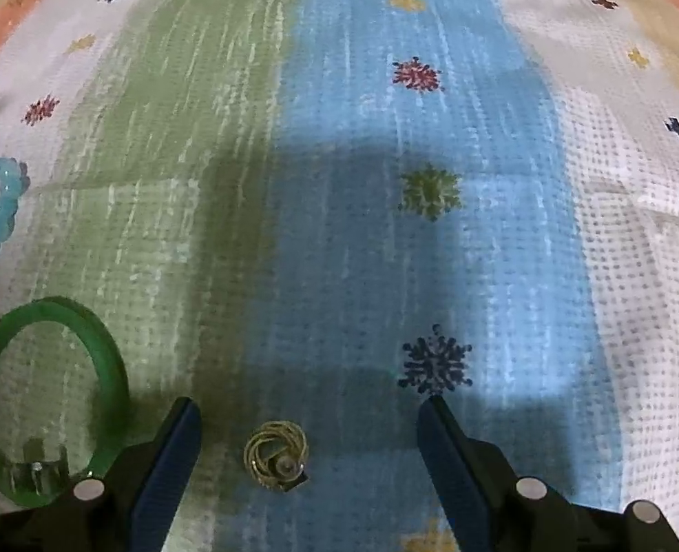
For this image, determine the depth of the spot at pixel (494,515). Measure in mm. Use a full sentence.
The estimated depth of the spot at pixel (494,515) from the camera is 68 mm.
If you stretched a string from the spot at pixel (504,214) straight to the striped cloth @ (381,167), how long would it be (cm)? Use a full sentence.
The distance separating the spot at pixel (504,214) and the striped cloth @ (381,167) is roughly 4.7 cm.
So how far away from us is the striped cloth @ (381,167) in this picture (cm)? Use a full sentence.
The striped cloth @ (381,167) lies at roughly 15.0 cm from the camera.
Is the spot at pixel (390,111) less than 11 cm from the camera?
No
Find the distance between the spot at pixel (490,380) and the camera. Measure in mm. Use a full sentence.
In this image, the depth of the spot at pixel (490,380) is roughly 119 mm.
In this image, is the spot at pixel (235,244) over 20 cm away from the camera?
No
